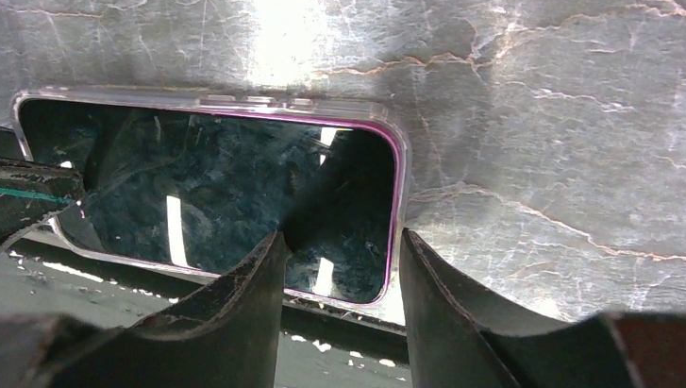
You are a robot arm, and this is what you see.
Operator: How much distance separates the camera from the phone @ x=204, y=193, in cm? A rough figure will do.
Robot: about 15 cm
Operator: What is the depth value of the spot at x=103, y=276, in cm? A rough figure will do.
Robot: about 20 cm
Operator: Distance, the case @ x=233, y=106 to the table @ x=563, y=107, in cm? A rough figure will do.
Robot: about 11 cm
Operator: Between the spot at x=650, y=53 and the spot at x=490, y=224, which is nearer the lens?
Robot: the spot at x=650, y=53
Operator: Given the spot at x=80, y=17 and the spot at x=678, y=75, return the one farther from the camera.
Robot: the spot at x=80, y=17
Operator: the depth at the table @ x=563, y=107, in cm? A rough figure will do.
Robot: about 13 cm
